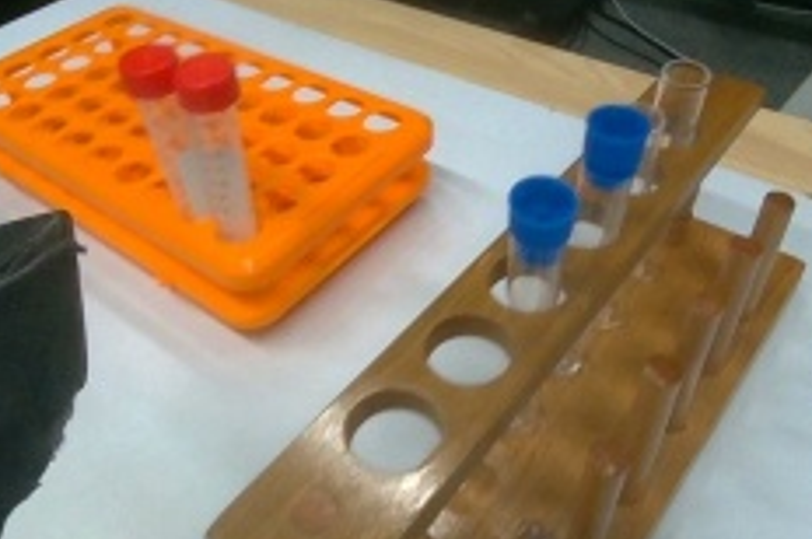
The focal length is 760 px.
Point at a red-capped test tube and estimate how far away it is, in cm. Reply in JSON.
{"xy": [208, 85], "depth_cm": 24.2}
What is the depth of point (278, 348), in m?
0.309
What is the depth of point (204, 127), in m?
0.252
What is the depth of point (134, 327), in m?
0.324
